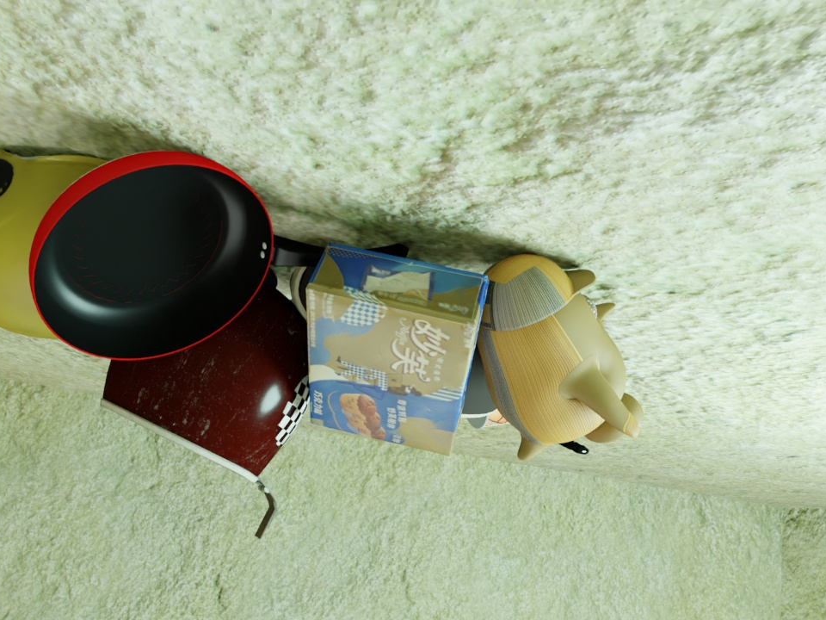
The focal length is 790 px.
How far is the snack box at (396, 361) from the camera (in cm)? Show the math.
Opposite edges: (399, 256), (360, 435)
Physical size parallel to the image plane ≈ 18.0 cm
Size in the image = √((399 - 360)² + (435 - 256)²) = 183 px
Depth = focal length × physical size / size in the image = 790 × 18.0 / 183 = 77.7 cm
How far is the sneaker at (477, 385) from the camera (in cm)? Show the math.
Opposite edges: (300, 276), (502, 421)
Physical size parallel to the image plane ≈ 28.8 cm
Size in the image = √((502 - 300)² + (421 - 276)²) = 249 px
Depth = focal length × physical size / size in the image = 790 × 28.8 / 249 = 91.4 cm
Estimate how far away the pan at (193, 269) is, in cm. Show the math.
Opposite edges: (30, 257), (320, 255)
Physical size parallel to the image plane ≈ 26.8 cm
Size in the image = √((320 - 30)² + (257 - 255)²) = 290 px
Depth = focal length × physical size / size in the image = 790 × 26.8 / 290 = 73.0 cm
